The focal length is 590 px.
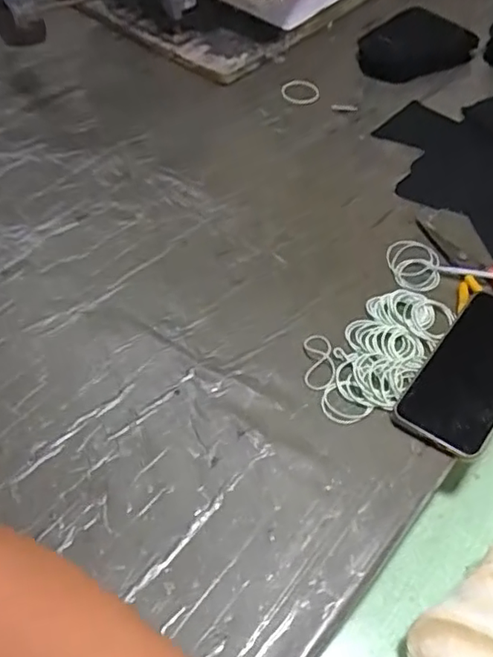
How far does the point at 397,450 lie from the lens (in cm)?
44.9

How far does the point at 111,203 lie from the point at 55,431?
0.281m

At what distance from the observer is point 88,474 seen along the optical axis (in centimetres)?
44.5

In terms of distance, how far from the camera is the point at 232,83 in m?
0.840

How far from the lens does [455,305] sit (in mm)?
553

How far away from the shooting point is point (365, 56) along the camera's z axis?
837mm

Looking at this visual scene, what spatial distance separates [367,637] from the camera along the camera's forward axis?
0.406m

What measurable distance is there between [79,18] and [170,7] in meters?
0.160

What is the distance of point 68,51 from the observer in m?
0.827

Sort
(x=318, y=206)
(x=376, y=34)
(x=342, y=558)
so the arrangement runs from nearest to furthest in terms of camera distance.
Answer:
(x=342, y=558)
(x=318, y=206)
(x=376, y=34)

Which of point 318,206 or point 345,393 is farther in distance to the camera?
point 318,206

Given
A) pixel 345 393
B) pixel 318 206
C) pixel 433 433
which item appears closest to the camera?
pixel 433 433

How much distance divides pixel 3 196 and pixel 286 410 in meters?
0.404

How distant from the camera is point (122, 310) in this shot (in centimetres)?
55.7

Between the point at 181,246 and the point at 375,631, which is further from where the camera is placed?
the point at 181,246

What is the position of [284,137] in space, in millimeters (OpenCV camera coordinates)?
(48, -228, 755)

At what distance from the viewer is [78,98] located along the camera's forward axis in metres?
0.817

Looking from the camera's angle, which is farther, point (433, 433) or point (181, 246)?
point (181, 246)

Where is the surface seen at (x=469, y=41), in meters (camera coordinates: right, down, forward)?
(0.310, -0.392, 0.856)

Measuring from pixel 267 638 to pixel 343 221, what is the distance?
16.79 inches

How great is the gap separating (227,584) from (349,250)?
1.168 ft

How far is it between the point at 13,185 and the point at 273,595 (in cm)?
52.5

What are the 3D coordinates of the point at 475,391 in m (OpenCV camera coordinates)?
(0.185, 0.051, 0.462)
